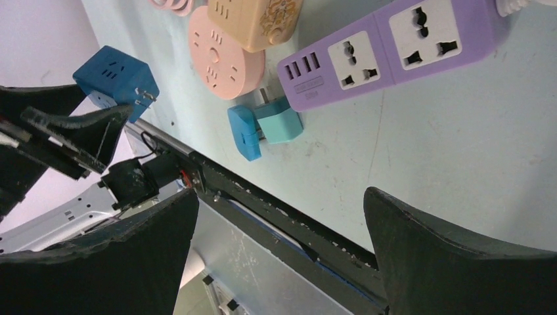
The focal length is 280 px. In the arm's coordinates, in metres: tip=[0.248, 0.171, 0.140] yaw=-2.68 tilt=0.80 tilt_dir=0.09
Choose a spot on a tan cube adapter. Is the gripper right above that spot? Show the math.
Tan cube adapter: at (258, 22)
Where the gripper would land: (396, 109)
Error right in the picture: about -0.096 m
Error up in the picture: about 0.061 m
Picture right, in the arm's axes = (cos(yaw), sin(yaw)) = (cos(-2.68), sin(-2.68)) = (-0.895, -0.445)
Picture up, in the arm's axes = (-sin(yaw), cos(yaw)) = (0.445, -0.895)
Move = error right * picture right + error up * picture up = -0.096 * (-0.895, -0.445) + 0.061 * (0.445, -0.895) = (0.113, -0.012) m
New position = tip + move = (0.248, 0.171) + (0.113, -0.012) = (0.361, 0.159) m
Distance to move = sqrt(0.113^2 + (-0.012)^2) = 0.114 m
Lined up (within 0.02 m)? 0.114 >= 0.02, so no
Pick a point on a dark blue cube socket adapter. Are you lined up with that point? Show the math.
Dark blue cube socket adapter: at (115, 79)
Where the gripper would land: (396, 109)
Error right in the picture: about -0.272 m
Error up in the picture: about -0.009 m (measured parallel to the ground, though from here the point appears above the landing spot)
Picture right, in the arm's axes = (cos(yaw), sin(yaw)) = (cos(-2.68), sin(-2.68)) = (-0.895, -0.445)
Picture up, in the arm's axes = (-sin(yaw), cos(yaw)) = (0.445, -0.895)
Move = error right * picture right + error up * picture up = -0.272 * (-0.895, -0.445) + (-0.009) * (0.445, -0.895) = (0.239, 0.129) m
New position = tip + move = (0.248, 0.171) + (0.239, 0.129) = (0.487, 0.300) m
Distance to move = sqrt(0.239^2 + 0.129^2) = 0.272 m
Lined up (within 0.02 m)? 0.272 >= 0.02, so no
